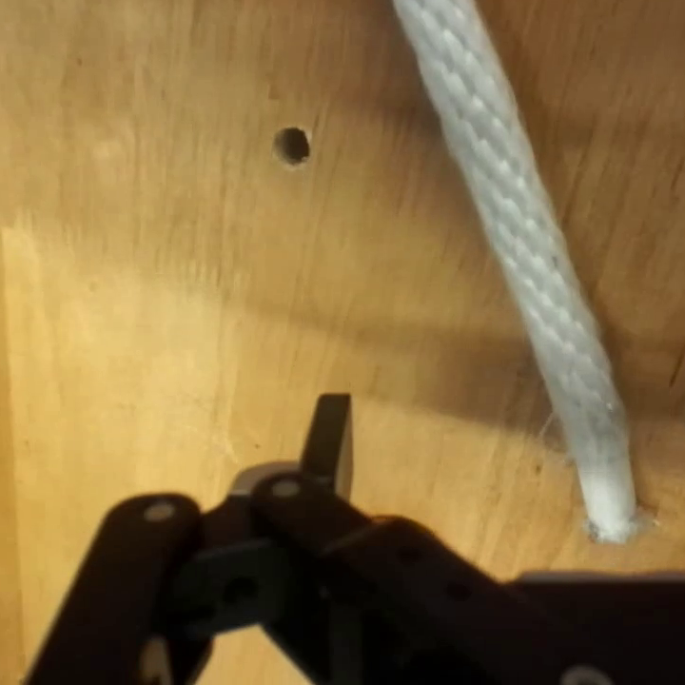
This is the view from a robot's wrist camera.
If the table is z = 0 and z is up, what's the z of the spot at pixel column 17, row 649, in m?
0.000
